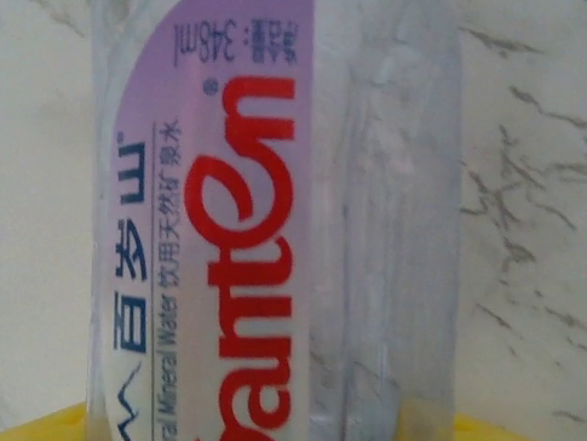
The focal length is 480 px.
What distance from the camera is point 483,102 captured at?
9.7 cm

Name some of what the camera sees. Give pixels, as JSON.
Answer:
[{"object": "clear bottle", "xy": [263, 244]}]

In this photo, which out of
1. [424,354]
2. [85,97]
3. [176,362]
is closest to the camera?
[176,362]

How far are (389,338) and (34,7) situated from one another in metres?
0.136

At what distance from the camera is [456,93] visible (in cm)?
9.9

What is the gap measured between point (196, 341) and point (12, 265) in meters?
0.099

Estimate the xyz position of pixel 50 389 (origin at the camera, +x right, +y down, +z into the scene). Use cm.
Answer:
(-6.6, 4.6, 12.3)

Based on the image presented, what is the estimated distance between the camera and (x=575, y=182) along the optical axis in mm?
91

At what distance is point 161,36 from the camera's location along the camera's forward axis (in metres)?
0.061

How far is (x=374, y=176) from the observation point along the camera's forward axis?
102 millimetres

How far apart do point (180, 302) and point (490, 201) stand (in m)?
0.065

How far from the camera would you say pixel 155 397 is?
6.0 cm

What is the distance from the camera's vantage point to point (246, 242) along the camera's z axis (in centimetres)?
6.1

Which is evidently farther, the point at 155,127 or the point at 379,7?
the point at 379,7

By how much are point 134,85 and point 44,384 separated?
0.100 m

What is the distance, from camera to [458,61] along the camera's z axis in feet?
0.327

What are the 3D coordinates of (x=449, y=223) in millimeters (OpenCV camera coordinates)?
(31, 1, 97)

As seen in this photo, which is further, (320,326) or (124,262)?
(320,326)
